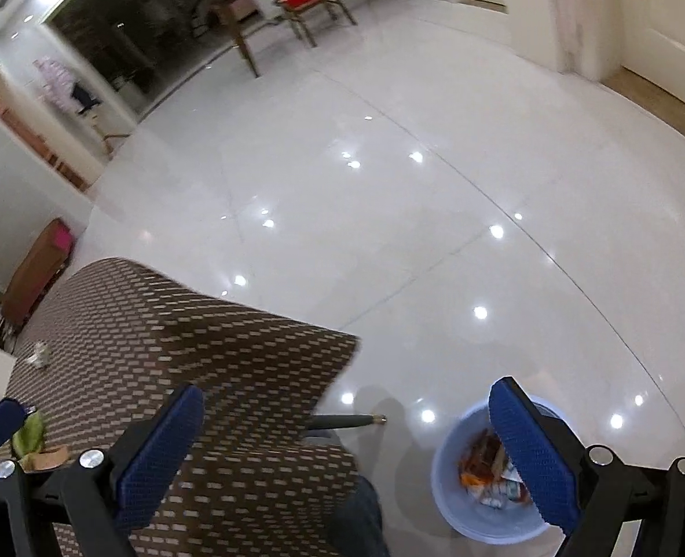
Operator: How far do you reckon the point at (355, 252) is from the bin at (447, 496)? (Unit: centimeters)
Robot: 80.5
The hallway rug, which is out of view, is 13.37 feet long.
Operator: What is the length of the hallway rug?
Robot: 13.37 feet
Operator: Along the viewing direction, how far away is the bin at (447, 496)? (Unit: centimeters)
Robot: 51.1
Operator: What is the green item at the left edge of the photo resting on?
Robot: the brown patterned cloth
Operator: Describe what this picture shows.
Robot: A gripper with blue pads is held over a room with a shiny white tiled floor, with a brown patterned cloth on the left and a pale blue container of rubbish at the bottom right.
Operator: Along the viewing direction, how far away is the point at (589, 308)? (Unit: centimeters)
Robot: 74.8
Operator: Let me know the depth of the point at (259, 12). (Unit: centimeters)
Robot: 330.9
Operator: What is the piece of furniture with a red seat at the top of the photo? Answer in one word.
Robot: chair
